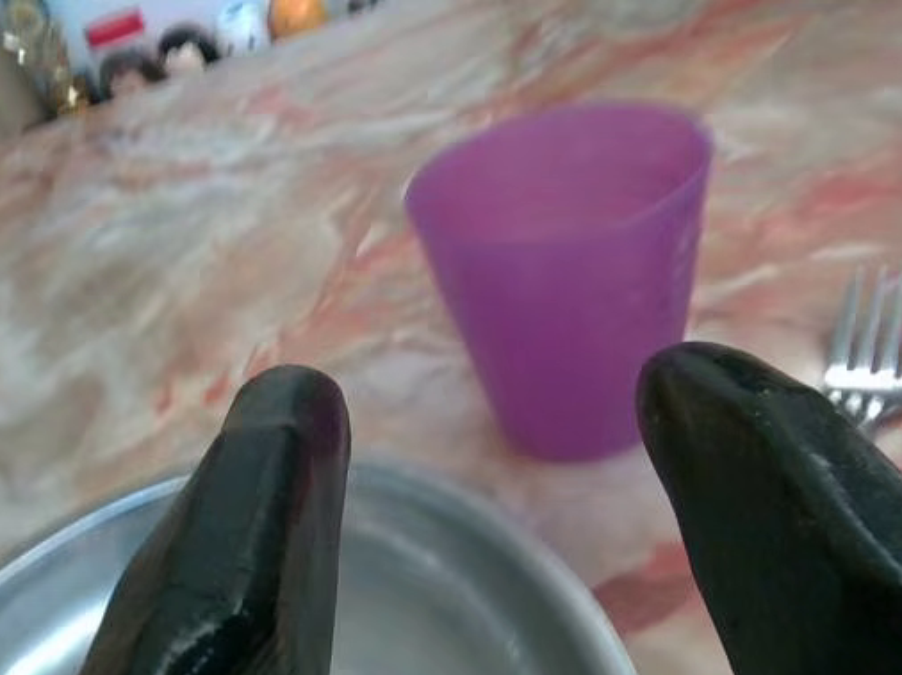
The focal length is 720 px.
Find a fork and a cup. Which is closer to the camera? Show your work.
Fork: pixel (877, 348), depth ≈ 20.8 cm
Cup: pixel (564, 268), depth ≈ 14.7 cm
Depths: 14.7 < 20.8
Closer: cup
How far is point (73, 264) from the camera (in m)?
0.422
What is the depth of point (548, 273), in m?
0.148
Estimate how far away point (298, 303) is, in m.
0.315
